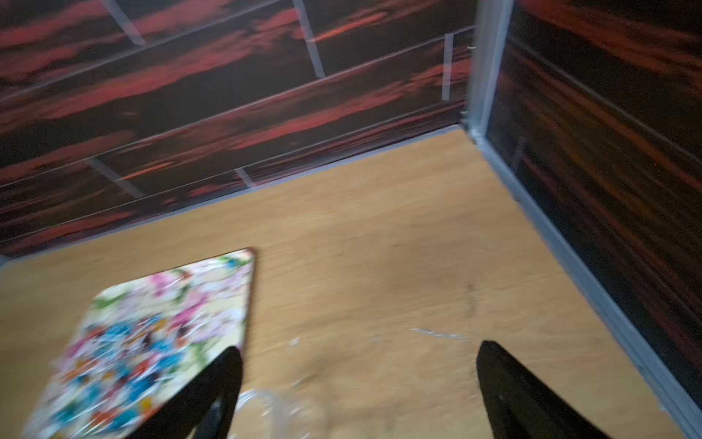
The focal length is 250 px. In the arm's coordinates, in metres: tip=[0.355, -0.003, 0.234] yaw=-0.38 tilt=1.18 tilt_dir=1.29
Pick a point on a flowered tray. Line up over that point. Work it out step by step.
Flowered tray: at (162, 322)
Going straight down, the gripper lands at: (401, 410)
Gap right in the image ≈ -0.359 m
Gap up in the image ≈ 0.104 m
Image right, in the arm's axes = (cos(yaw), sin(yaw)) = (cos(-0.38), sin(-0.38)) = (0.929, -0.371)
Image up, in the arm's axes = (-sin(yaw), cos(yaw)) = (0.371, 0.929)
Move = gap right × image right + gap up × image up = -0.359 × (0.929, -0.371) + 0.104 × (0.371, 0.929) = (-0.295, 0.230) m
New position = tip + move = (0.355, -0.003) + (-0.295, 0.230) = (0.060, 0.227) m
Distance to move = √((-0.295)² + 0.230²) = 0.374 m
Lined up to begin with (within 0.02 m)? 0.374 ≥ 0.02, so no
